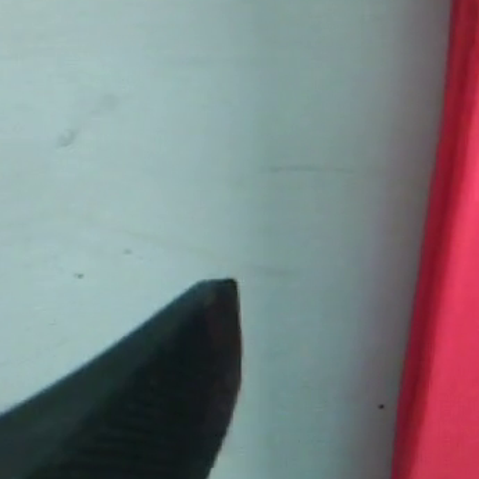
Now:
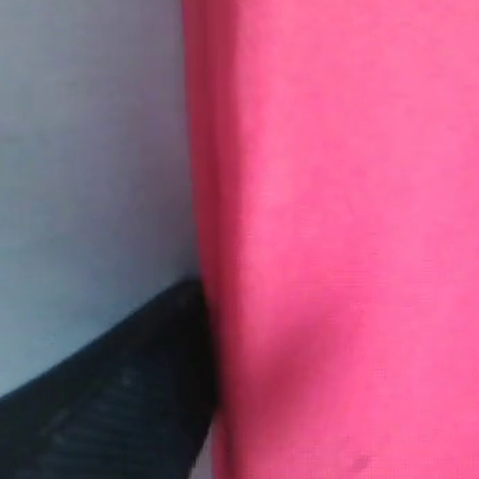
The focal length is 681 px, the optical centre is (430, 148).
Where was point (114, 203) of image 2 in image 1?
[377, 213]
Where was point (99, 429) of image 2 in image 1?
on the gripper
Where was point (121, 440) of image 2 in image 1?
on the gripper
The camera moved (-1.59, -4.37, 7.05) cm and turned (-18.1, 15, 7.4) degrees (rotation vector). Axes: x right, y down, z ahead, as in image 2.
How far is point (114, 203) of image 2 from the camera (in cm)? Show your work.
In image 1: (377, 213)
Lens distortion: small
Without the rotation = (377, 213) rotated by (18.1, -15, -7.4) degrees = (181, 11)
Disparity in y = 11 − 203 = -192 px
Pixels from centre = 11 − 148 = -137 px
Depth = (focal length × move down − pixels from centre × move ahead) ÷ disparity = (681 × (-4.37) − (-137) × 7.05) ÷ (-192) = (-2975.97 − (-965.85)) ÷ (-192) = -2010.12 ÷ (-192) = 10.5 cm
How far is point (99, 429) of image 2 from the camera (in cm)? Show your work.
In image 1: it moves with the camera, so can't triangulate
Depth ≈ 7.8 cm
